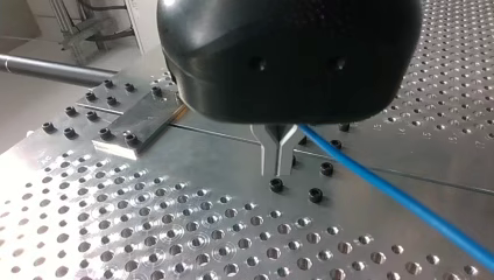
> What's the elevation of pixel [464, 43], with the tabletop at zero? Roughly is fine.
0 cm.
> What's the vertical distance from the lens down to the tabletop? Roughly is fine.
19 cm.
